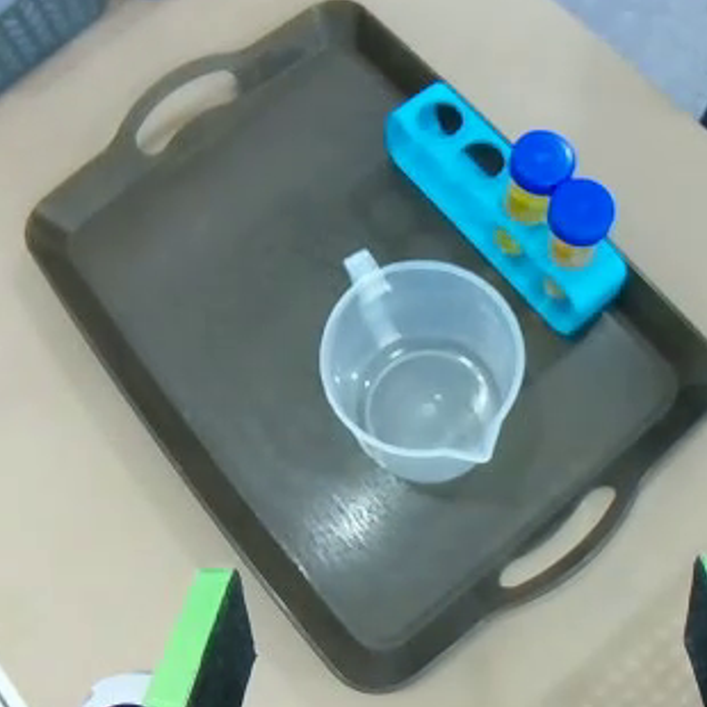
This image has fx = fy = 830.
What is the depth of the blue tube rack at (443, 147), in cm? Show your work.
Physical size ~ 17.3 cm
Edge pixels: (401, 105), (603, 306)
Apparent size = sqrt((603 - 401)**2 + (306 - 105)**2) = 285 px
Depth = focal length * physical size / apparent size = 830 * 17.3 / 285 = 50.4 cm
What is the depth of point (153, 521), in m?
0.475
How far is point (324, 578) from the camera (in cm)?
46.0
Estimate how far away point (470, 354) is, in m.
0.485
